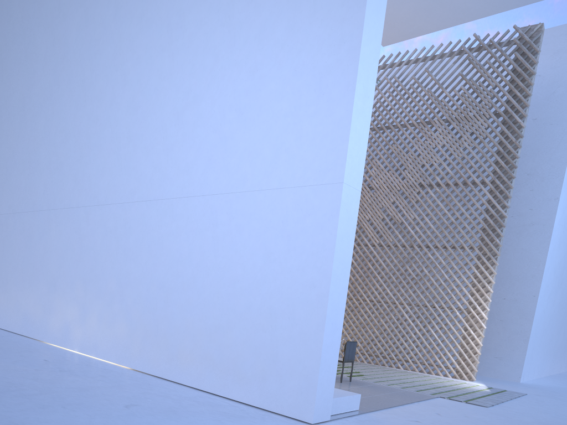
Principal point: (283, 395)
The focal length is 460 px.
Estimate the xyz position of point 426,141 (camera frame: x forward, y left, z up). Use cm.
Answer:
(595, -186, 332)

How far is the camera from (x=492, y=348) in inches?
264

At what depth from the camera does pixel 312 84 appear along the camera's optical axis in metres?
2.58

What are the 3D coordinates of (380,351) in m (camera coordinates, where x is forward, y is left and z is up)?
(7.86, -1.67, 0.76)

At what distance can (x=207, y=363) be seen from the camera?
10.9ft

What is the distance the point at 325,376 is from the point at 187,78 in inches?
93.6

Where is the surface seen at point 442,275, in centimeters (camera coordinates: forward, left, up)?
(606, -212, 159)

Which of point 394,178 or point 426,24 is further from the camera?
point 394,178

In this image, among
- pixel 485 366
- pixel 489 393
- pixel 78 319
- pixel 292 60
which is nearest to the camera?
pixel 292 60

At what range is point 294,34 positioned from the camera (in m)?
2.63

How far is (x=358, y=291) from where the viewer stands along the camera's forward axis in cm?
674

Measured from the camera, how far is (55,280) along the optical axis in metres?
4.74

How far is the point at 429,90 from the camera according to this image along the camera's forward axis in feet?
19.2

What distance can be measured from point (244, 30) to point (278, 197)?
3.62 ft

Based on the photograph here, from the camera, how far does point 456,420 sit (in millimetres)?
3390

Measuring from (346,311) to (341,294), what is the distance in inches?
222

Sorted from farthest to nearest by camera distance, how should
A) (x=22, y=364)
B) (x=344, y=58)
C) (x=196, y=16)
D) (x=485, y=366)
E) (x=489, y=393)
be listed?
1. (x=485, y=366)
2. (x=489, y=393)
3. (x=22, y=364)
4. (x=196, y=16)
5. (x=344, y=58)

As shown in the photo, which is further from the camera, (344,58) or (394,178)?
(394,178)

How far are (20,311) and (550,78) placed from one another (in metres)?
7.35

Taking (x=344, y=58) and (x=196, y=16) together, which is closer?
(x=344, y=58)

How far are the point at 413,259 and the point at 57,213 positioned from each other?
17.0 ft

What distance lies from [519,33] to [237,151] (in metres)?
4.60

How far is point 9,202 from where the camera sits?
5.32 meters
